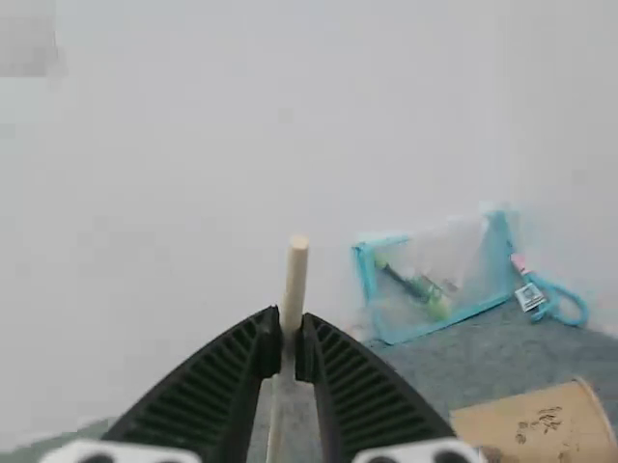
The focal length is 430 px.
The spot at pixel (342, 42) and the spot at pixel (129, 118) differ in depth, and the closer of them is the spot at pixel (129, 118).
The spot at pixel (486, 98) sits 24.0 in from the camera.
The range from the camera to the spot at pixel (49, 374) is 17.2 in.
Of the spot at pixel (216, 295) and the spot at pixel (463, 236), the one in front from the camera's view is the spot at pixel (216, 295).
